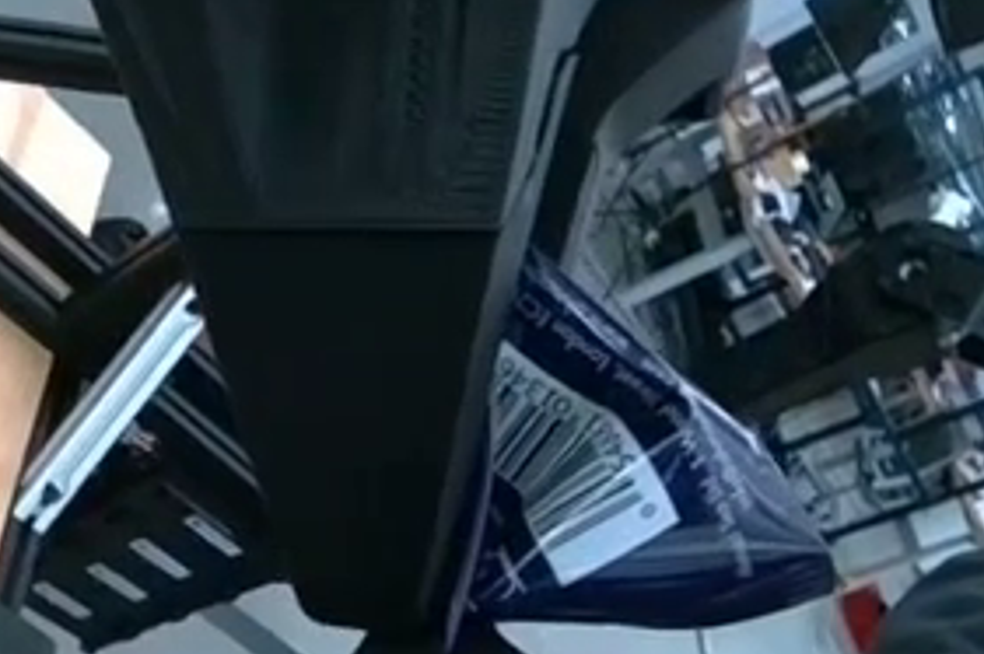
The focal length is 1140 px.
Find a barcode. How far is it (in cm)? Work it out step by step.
Position in the image: (572, 459)
Edges: (511, 483), (616, 420)
Apparent size = √((616 - 511)² + (483 - 420)²) = 122 px
True size ≈ 1.2 cm
Distance = focal length × true size / apparent size = 1140 × 1.2 / 122 = 11.2 cm
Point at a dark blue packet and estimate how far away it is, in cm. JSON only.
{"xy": [649, 533], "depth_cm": 10.5}
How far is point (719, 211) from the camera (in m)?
4.777
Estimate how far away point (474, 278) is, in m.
0.091
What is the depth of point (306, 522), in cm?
10.2
